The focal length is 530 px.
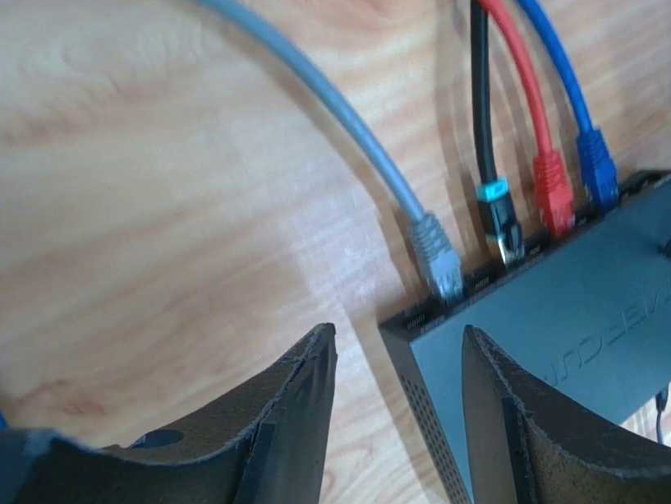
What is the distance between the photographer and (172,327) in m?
0.177

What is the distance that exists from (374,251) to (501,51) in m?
0.096

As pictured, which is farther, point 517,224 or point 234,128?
point 517,224

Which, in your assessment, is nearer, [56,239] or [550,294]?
[56,239]

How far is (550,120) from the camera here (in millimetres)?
225

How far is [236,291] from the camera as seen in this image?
0.183m

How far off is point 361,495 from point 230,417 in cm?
15.0

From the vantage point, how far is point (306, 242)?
190mm

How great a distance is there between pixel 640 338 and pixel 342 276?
0.477 feet

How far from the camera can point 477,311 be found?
0.192 m

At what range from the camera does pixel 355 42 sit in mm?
187

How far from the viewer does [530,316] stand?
202 millimetres

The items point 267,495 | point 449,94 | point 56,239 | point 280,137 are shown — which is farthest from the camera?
point 449,94

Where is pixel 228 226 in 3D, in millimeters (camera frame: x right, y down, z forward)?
(-34, -8, 179)

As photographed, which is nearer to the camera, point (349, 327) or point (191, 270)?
point (191, 270)

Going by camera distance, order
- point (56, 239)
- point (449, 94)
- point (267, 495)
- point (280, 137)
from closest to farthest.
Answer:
point (267, 495)
point (56, 239)
point (280, 137)
point (449, 94)

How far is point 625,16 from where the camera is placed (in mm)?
233

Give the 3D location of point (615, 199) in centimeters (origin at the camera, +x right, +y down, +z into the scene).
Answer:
(12.4, -2.4, 22.3)

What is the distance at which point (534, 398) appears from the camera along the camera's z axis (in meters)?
0.089

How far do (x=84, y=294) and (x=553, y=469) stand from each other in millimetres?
147

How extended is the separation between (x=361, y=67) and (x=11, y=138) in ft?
0.352

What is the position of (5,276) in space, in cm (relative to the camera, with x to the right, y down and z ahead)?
(-9.0, 0.7, 15.8)

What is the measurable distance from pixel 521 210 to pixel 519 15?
0.079 meters
